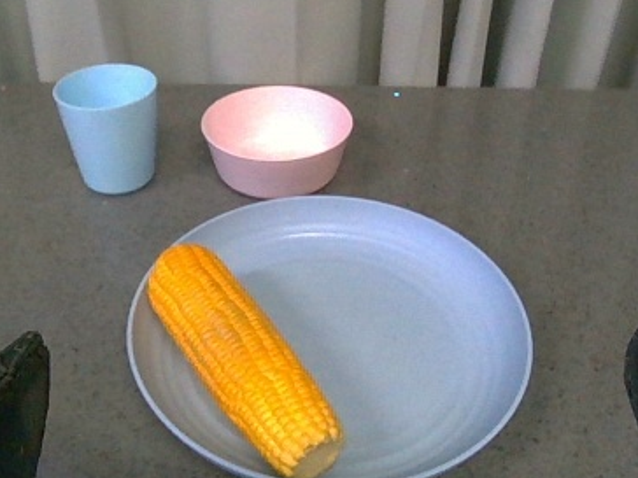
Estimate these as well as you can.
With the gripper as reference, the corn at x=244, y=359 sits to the left.
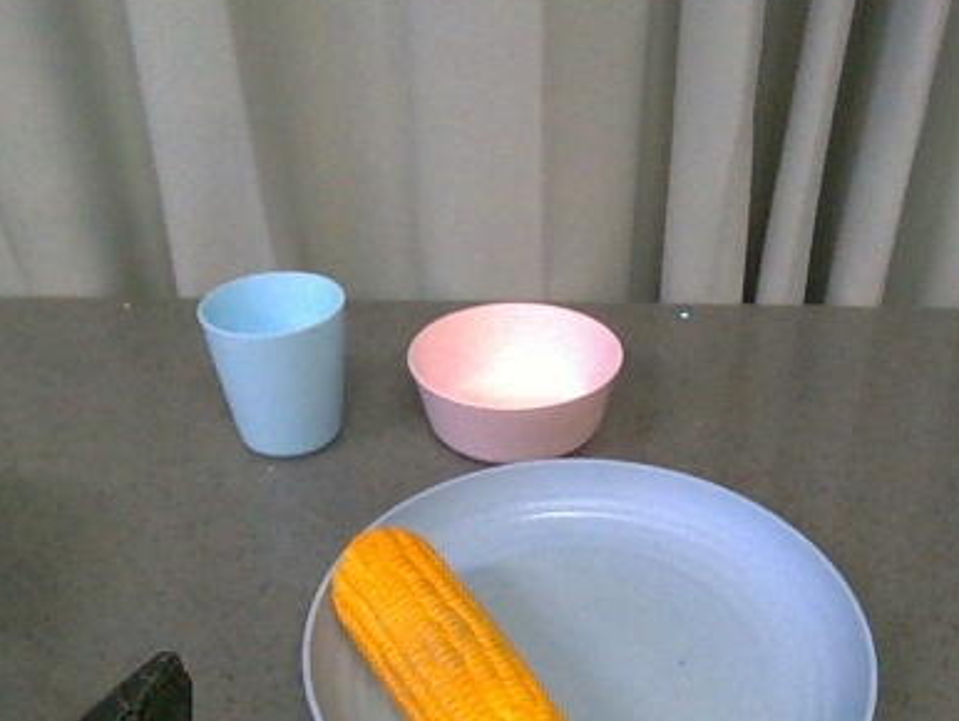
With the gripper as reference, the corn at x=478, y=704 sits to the left.
